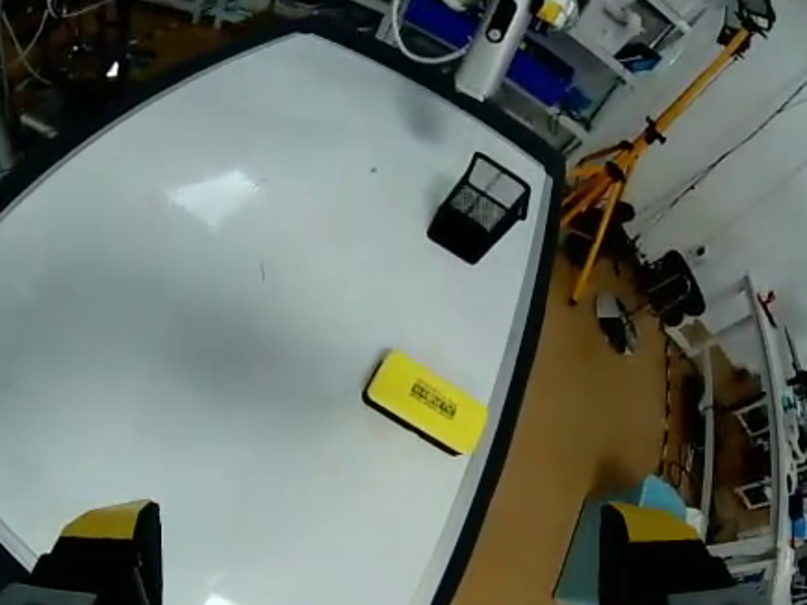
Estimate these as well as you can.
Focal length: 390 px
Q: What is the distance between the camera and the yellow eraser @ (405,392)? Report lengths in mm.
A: ~328 mm
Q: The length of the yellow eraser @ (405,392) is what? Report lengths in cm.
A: ~10.8 cm
